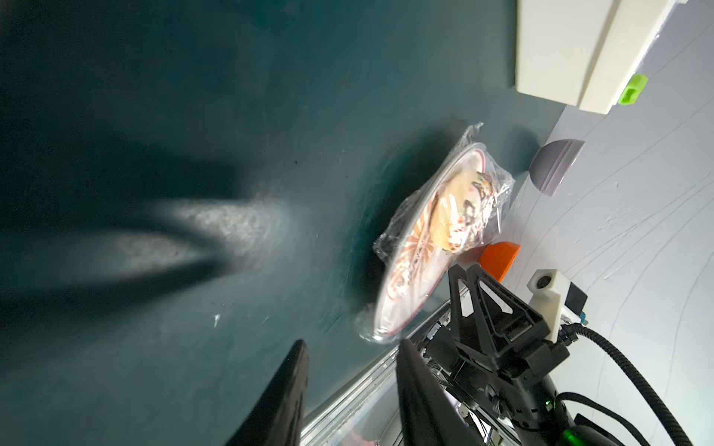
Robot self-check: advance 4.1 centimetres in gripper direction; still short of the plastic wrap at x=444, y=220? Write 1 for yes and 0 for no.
1
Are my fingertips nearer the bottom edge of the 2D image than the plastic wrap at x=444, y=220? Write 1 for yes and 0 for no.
1
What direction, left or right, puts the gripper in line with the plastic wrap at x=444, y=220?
Right
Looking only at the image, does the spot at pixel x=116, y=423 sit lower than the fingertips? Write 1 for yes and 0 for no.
1
